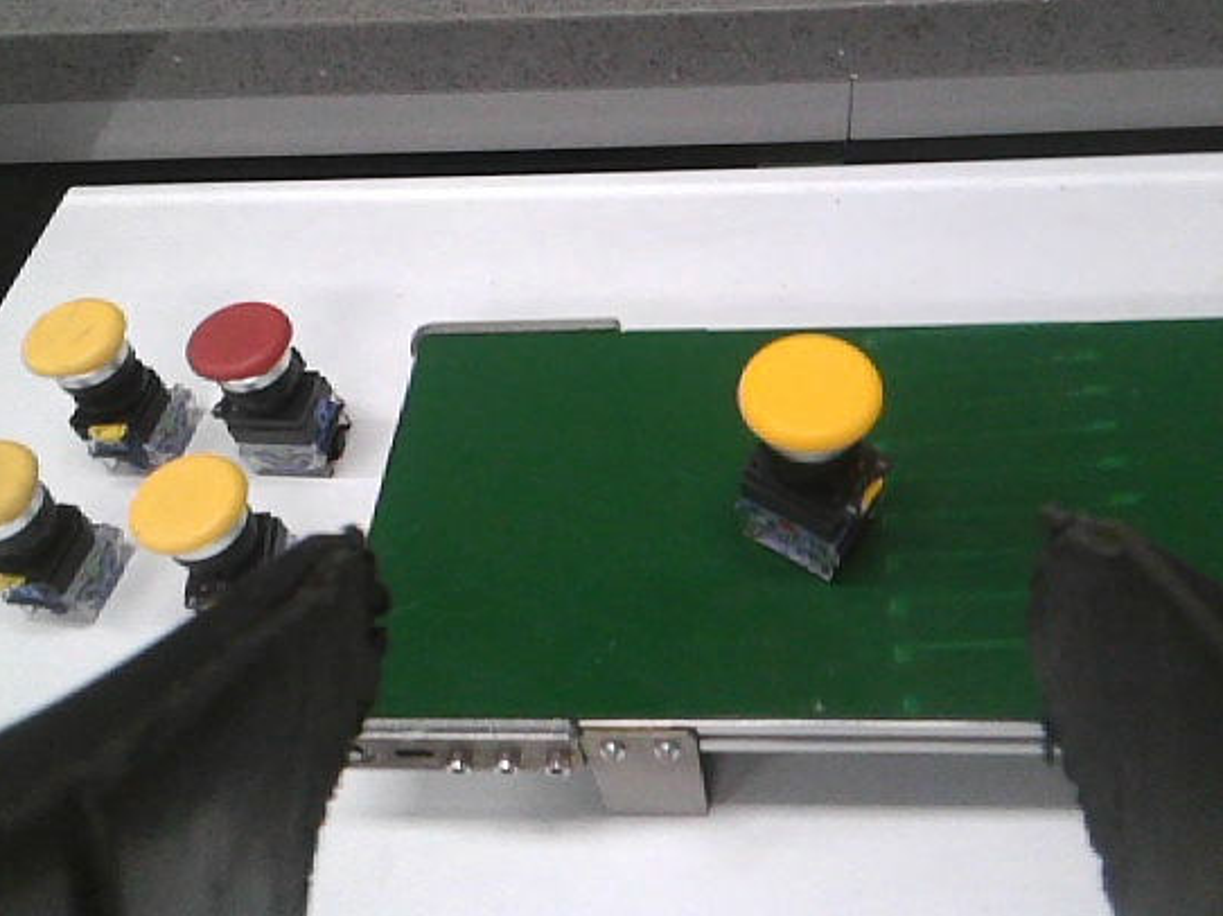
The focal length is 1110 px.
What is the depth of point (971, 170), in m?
0.56
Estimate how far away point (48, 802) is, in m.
0.06
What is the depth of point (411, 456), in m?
0.38
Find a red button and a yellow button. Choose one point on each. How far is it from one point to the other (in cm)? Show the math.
Red button: at (240, 341), depth ~ 41.0 cm
Yellow button: at (813, 391), depth ~ 30.8 cm
Offset across the image ~ 20.1 cm
Depth offset = 41.0 - 30.8 = 10.2 cm
Distance = sqrt(offset across the image**2 + depth offset**2) = sqrt(20.1**2 + 10.2**2) = 22.5 cm
